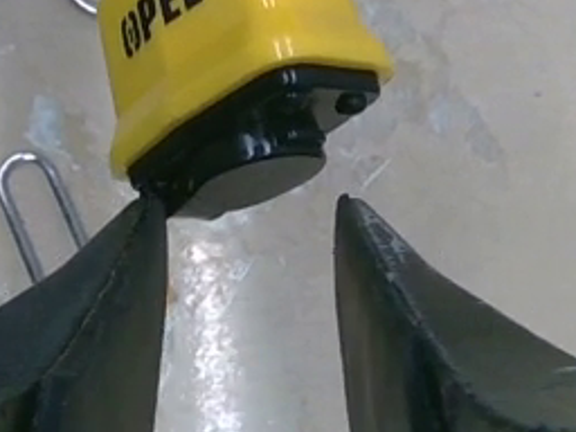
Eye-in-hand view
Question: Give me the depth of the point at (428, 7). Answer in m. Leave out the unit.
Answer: 0.396

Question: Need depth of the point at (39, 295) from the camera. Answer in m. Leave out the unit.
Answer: 0.100

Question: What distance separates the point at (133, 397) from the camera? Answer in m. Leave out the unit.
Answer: 0.107

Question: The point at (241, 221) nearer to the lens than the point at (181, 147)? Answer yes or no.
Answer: No.

